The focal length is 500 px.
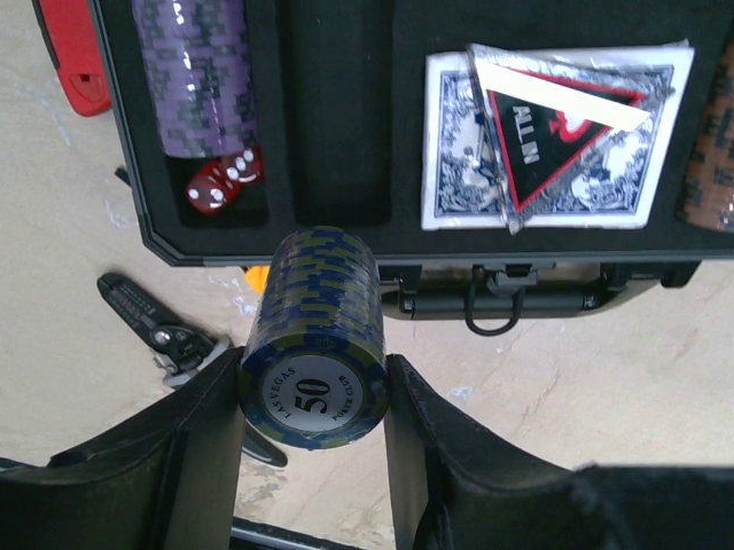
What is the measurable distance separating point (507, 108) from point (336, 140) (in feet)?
0.214

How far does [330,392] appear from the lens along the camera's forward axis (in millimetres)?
104

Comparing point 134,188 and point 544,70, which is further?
point 134,188

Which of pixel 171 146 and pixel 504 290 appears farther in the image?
pixel 504 290

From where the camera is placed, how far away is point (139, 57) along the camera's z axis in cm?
17.8

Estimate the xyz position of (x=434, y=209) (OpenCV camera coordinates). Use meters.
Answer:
(0.026, -0.026, 0.198)

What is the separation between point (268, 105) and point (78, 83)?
96mm

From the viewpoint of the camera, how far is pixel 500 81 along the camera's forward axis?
0.169 metres

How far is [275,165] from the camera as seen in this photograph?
19.9cm

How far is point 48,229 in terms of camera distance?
0.269 m

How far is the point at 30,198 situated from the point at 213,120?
15.5cm

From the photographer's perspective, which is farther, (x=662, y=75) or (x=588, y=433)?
(x=588, y=433)

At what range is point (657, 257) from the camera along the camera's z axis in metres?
0.216

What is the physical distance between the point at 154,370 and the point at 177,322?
4.8cm

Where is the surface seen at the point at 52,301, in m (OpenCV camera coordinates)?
(-0.194, 0.017, 0.292)

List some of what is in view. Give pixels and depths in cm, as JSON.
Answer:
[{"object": "case handle", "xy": [498, 304], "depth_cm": 26.2}, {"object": "card deck", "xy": [469, 149], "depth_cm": 18.6}]

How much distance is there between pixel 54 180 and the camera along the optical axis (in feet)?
0.838

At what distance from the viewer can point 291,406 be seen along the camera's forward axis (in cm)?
9.7
